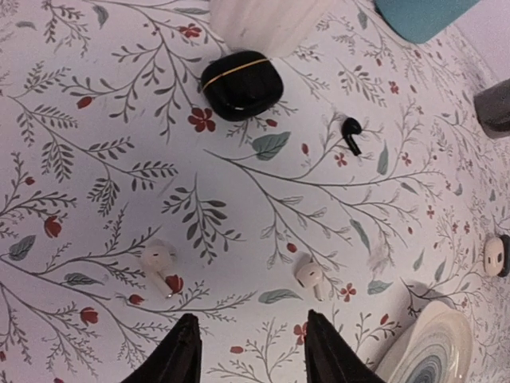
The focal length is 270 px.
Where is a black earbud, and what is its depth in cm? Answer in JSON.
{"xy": [350, 134], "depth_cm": 20.6}
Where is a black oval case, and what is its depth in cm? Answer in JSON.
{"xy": [242, 83], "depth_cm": 16.1}
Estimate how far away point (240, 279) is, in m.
0.16
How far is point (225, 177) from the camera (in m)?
0.17
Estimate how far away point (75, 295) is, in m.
0.13
